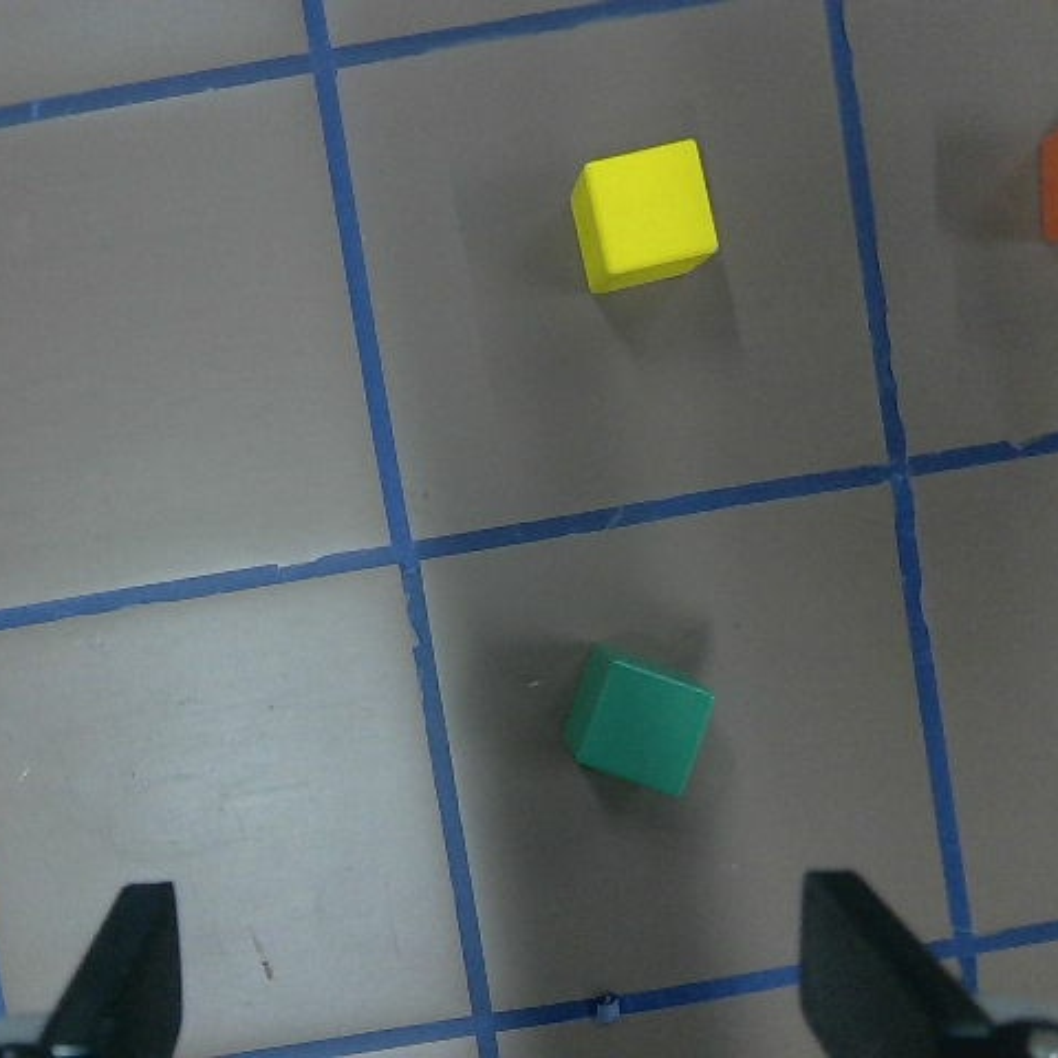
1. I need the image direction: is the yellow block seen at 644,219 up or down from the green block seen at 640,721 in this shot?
Up.
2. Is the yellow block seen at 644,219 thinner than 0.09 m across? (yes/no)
Yes.
